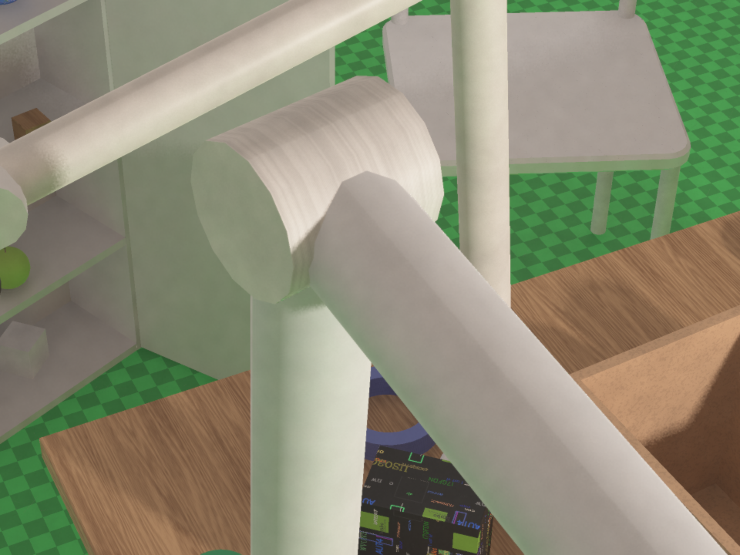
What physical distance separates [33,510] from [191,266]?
447mm

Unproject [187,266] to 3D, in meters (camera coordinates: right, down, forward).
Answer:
(-0.287, -0.018, 2.608)

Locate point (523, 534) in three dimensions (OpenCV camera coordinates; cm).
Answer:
(7.0, 11.8, 75.8)

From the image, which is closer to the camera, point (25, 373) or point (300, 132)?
point (300, 132)

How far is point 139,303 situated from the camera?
2.729 metres

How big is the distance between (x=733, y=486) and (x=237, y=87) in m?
0.673

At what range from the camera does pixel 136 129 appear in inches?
42.96

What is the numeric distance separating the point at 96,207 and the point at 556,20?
2.681 ft

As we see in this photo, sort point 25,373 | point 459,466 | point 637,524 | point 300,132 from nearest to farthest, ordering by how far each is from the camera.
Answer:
point 637,524 < point 459,466 < point 300,132 < point 25,373

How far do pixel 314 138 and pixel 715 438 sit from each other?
0.769 metres

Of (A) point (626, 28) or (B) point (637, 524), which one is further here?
(A) point (626, 28)

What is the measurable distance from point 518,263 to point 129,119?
194.3 centimetres

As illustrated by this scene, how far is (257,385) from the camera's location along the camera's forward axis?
0.972 meters

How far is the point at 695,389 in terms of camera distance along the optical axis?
143.7cm

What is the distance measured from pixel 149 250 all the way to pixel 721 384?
136.1 centimetres

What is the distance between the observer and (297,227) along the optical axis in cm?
83.3

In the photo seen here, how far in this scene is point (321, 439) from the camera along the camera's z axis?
3.210ft

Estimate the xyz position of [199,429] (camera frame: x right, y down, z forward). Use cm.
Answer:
(-16.5, 14.7, 159.8)

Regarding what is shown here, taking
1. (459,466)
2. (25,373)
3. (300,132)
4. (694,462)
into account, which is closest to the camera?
(459,466)

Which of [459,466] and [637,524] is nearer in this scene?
[637,524]

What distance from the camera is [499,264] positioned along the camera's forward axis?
1340mm

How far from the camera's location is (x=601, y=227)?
9.968 ft

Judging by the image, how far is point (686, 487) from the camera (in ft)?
5.008
